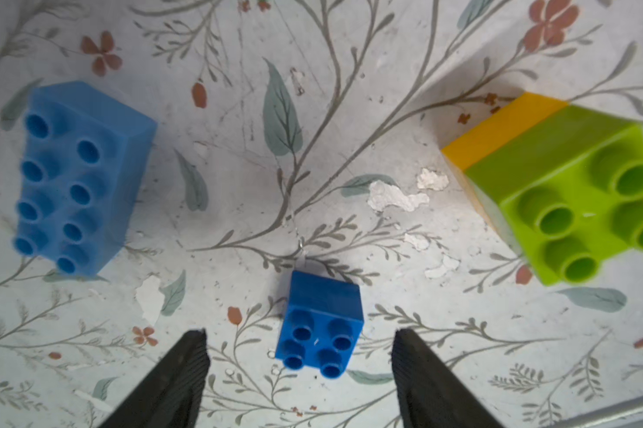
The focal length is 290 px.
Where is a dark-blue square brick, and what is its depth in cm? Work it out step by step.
Position in the image: (320, 327)
Edge pixels: (284, 317), (359, 336)
Span in pixels = sqrt((359 - 284)^2 + (336 - 317)^2) = 77 px
Physical span: about 3.1 cm
Depth = focal length * physical span / span in pixels = 290 * 3.1 / 77 = 11.7 cm
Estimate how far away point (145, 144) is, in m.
0.11
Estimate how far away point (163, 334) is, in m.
0.15
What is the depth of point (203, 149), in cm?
11.0
